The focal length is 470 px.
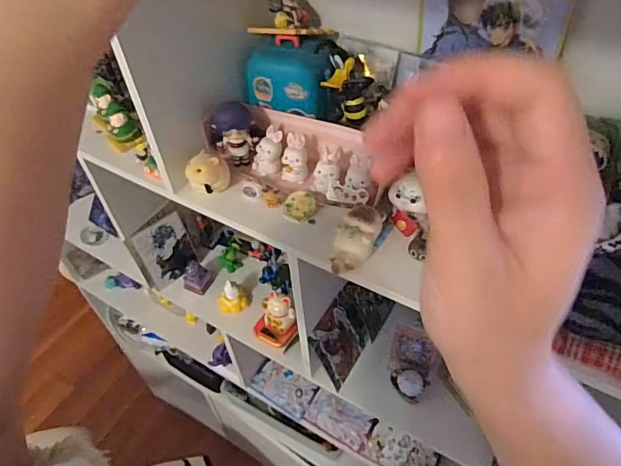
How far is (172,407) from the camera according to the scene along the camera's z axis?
64.19 inches

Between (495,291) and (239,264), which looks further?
(239,264)

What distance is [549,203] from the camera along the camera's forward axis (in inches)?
5.60

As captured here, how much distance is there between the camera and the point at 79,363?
1.80m

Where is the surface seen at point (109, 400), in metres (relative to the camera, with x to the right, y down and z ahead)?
(-0.801, 0.667, 1.868)

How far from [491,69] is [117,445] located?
5.721 feet

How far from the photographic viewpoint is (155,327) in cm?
109.0

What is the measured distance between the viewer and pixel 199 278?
797mm

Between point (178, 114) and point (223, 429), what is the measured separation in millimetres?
1092

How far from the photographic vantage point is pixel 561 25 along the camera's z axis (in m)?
0.41

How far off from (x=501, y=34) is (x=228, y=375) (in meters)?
0.78

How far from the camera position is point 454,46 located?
47.1 cm

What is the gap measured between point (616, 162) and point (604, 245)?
12.4cm

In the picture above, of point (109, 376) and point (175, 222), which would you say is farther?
point (109, 376)

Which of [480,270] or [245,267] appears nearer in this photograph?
[480,270]

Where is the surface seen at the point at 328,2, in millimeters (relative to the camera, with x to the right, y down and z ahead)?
(20, -260, 531)

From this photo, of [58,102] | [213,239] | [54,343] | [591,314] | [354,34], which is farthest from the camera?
[54,343]

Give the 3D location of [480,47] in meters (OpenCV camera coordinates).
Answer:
(0.165, -0.181, 0.457)

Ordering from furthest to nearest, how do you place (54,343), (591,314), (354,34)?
1. (54,343)
2. (354,34)
3. (591,314)

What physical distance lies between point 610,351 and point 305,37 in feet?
1.39

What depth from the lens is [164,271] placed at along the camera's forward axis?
0.81 metres

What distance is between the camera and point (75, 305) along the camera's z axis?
1776mm

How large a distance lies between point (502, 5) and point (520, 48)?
4.2 cm
